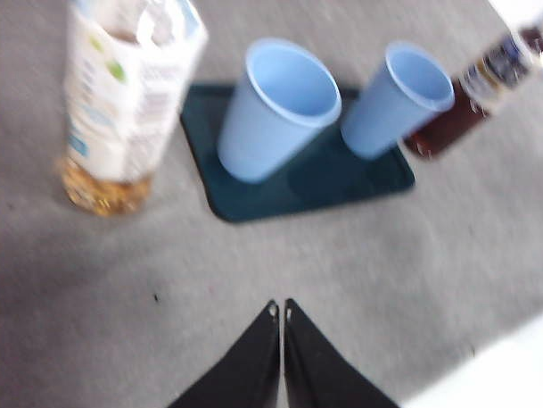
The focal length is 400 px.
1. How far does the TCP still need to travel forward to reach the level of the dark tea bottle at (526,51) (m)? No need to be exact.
0.33 meters
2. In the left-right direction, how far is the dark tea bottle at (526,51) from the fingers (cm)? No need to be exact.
Right: 24 centimeters
